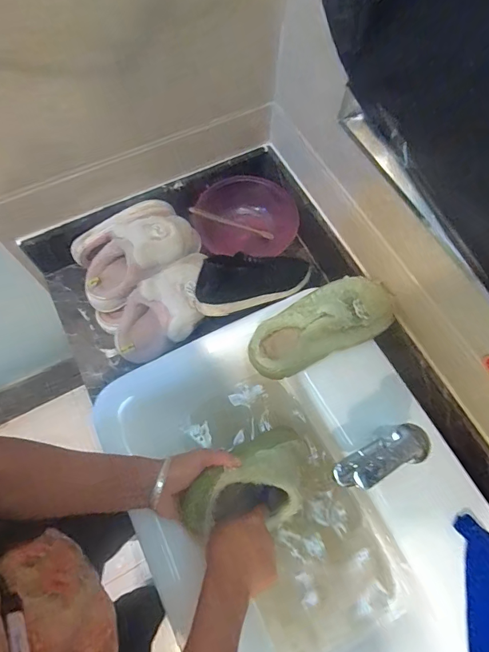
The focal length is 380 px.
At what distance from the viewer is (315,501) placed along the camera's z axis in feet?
1.861

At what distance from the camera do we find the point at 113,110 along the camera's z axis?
0.539m

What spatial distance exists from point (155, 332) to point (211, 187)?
0.312 meters

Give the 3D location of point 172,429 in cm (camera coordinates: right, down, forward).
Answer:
(-11.2, 15.9, 59.1)

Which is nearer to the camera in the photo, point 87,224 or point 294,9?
point 294,9

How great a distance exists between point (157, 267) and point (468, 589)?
617 millimetres

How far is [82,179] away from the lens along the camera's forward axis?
2.033ft

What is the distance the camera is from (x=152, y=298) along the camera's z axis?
1.946 feet

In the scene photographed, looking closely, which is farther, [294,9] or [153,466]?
[294,9]

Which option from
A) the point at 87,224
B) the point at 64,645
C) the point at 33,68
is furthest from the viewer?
the point at 87,224

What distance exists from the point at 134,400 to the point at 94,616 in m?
0.271

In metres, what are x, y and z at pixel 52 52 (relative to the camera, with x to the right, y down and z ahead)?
(-0.228, -0.325, 0.452)

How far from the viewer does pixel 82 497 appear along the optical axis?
40.4cm

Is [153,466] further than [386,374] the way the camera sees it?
No

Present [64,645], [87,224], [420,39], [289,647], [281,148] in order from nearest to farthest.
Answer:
[64,645] < [420,39] < [289,647] < [87,224] < [281,148]

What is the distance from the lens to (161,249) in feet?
2.081

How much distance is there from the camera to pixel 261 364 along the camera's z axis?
1.823 ft

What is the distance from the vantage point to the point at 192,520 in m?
0.442

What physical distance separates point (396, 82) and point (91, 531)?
40.14 inches

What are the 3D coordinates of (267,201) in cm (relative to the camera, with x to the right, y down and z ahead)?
(4.6, -25.1, 77.0)

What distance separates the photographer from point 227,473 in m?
0.474

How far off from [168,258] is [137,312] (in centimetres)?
10.4

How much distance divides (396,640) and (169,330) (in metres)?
0.505
